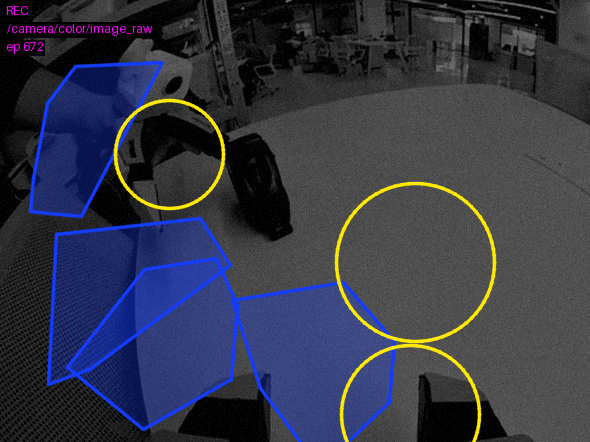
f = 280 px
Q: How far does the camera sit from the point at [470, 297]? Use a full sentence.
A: The depth of the point at [470, 297] is 16.9 cm.
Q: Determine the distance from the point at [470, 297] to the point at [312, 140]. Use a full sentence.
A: The real-world distance between the point at [470, 297] and the point at [312, 140] is approximately 33.3 cm.
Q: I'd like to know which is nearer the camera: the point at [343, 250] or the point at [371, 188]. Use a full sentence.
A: Of the point at [371, 188] and the point at [343, 250], the one nearer the lens is the point at [343, 250].
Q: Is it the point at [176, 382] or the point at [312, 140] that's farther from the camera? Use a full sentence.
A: Between the point at [176, 382] and the point at [312, 140], the object deeper in the scene is the point at [312, 140].
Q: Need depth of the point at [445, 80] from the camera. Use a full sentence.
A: The camera is separated from the point at [445, 80] by 325.2 cm.
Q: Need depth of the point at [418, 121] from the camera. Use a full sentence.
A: The point at [418, 121] is at a depth of 42.9 cm.
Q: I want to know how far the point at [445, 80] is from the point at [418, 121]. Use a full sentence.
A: The estimated distance from the point at [418, 121] to the point at [445, 80] is 393.2 cm.
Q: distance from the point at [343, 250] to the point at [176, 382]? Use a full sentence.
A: Between the point at [343, 250] and the point at [176, 382], the distance is 17.6 cm.
